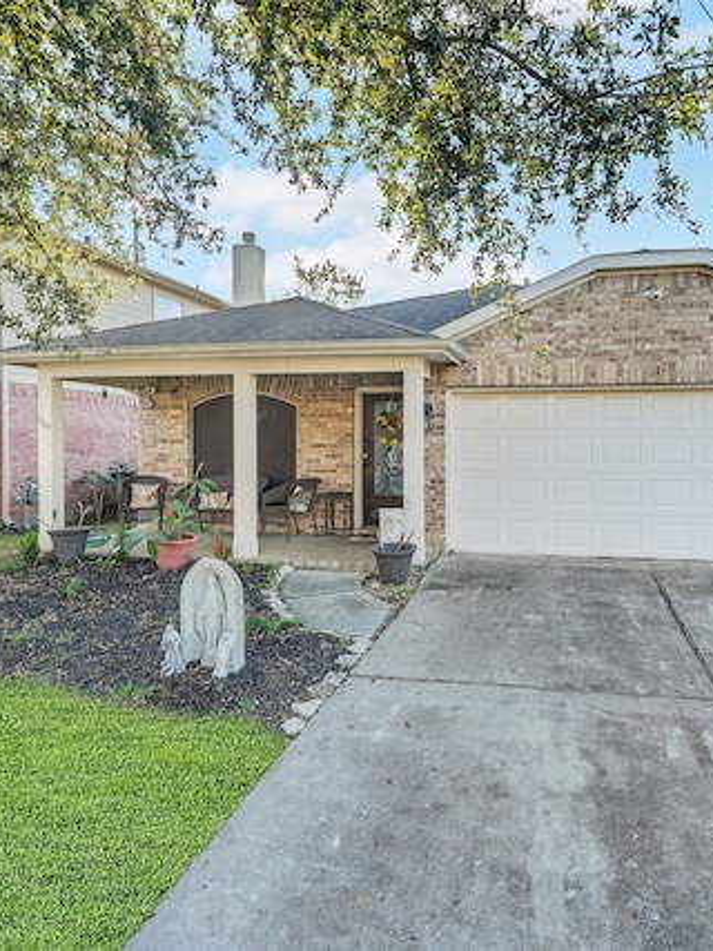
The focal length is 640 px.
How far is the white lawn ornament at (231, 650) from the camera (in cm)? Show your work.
Edge pixels: (228, 627), (222, 678)
Actual size ≈ 35.4 cm
Size in pixels = √((228 - 222)² + (678 - 627)²) = 51 px
Depth = focal length × actual size / size in pixels = 640 × 35.4 / 51 = 444.2 cm
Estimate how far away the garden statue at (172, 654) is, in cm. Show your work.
Edge pixels: (172, 624), (171, 677)
Actual size ≈ 36.3 cm
Size in pixels = √((172 - 171)² + (677 - 624)²) = 53 px
Depth = focal length × actual size / size in pixels = 640 × 36.3 / 53 = 438.3 cm
